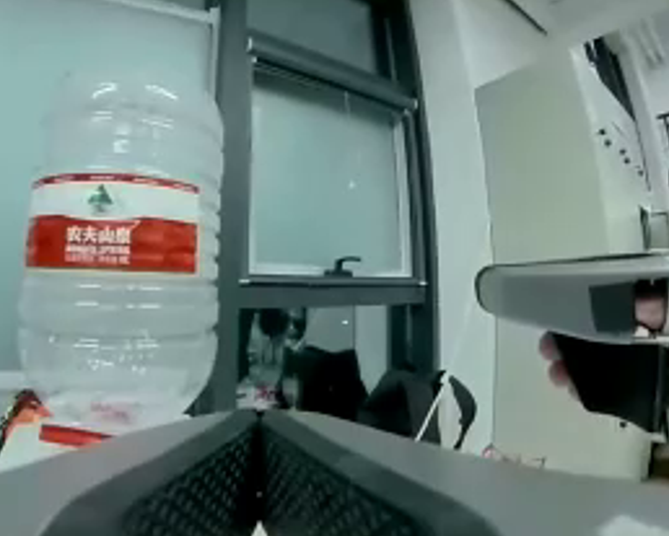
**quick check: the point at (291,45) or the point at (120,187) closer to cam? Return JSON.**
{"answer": "point at (120,187)"}

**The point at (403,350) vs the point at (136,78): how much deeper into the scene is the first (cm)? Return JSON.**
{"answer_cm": 131}

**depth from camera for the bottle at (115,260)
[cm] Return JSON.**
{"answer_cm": 33}

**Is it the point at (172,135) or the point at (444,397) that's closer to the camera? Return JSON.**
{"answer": "point at (172,135)"}

